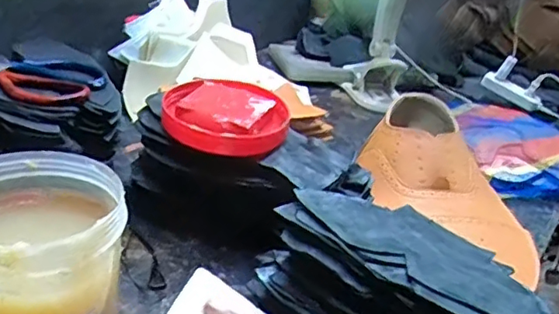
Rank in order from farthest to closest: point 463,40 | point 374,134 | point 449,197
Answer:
point 463,40, point 374,134, point 449,197

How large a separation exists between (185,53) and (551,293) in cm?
83.7

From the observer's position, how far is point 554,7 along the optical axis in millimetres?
1005

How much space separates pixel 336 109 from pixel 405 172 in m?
0.281

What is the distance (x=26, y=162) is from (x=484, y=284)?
0.336m

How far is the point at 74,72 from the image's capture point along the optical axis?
625mm

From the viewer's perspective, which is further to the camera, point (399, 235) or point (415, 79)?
point (415, 79)

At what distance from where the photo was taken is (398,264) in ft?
1.324

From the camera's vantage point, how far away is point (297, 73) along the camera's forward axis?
39.37 inches

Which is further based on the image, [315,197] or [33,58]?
[33,58]

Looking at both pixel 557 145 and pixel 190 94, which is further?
pixel 557 145

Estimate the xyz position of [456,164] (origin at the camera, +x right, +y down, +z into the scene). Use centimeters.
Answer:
(20.3, 0.8, 67.3)

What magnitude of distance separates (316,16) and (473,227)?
2.120ft

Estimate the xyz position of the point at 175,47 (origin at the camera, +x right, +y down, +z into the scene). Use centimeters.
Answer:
(-14.6, -15.5, 82.6)

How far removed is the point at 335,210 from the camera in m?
0.460

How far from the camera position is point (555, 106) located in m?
1.019

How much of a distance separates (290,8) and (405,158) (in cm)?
61.0

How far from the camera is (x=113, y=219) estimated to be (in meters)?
0.392

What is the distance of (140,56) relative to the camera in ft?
2.687

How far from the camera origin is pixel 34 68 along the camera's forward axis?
0.623m

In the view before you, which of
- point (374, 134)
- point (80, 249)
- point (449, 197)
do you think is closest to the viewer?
point (80, 249)

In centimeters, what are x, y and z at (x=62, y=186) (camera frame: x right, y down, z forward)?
(-16.3, 2.2, 43.9)

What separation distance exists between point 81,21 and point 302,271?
556 millimetres
